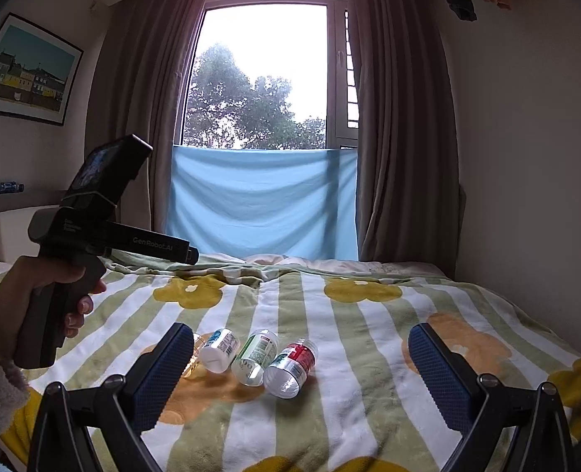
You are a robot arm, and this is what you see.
Taking depth into account, the surface at (412,191) and the surface at (267,115) are 891 millimetres apart.
Judging by eye, the surface at (462,162) is 1080 millimetres from the camera.
Out of the surface at (227,105) and the surface at (172,95), the one further from the camera is the surface at (227,105).
A string stretched from the surface at (227,105) to the surface at (322,377) would measure 1431 millimetres.
Measured from the camera, the surface at (165,133) is 1128 millimetres away.
The range from the camera to the surface at (412,191) is 1179 millimetres.
The surface at (322,377) has a depth from the camera of 411 millimetres.
Measured from the camera, the surface at (267,115) is 1339 millimetres away.
